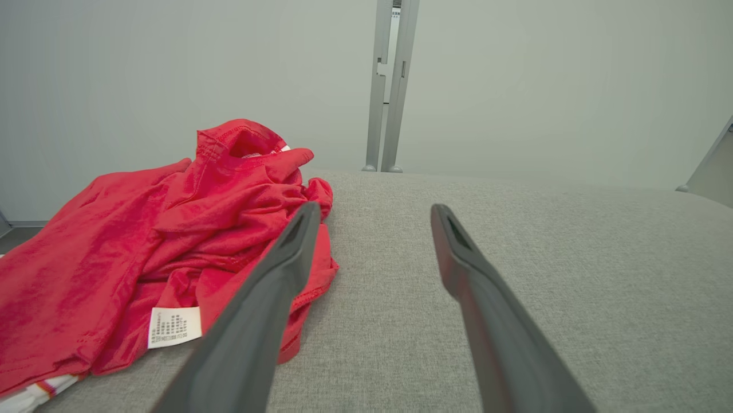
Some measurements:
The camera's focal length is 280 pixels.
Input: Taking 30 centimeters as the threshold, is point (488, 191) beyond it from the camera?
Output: Yes
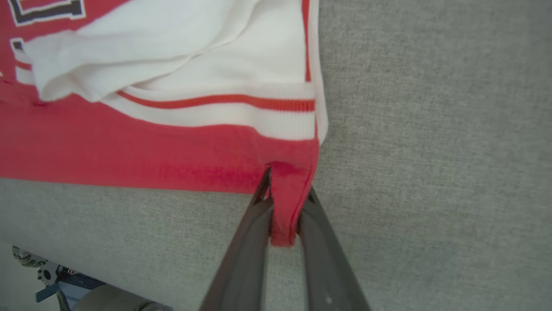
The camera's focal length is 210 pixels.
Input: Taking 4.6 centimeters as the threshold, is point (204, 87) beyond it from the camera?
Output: Yes
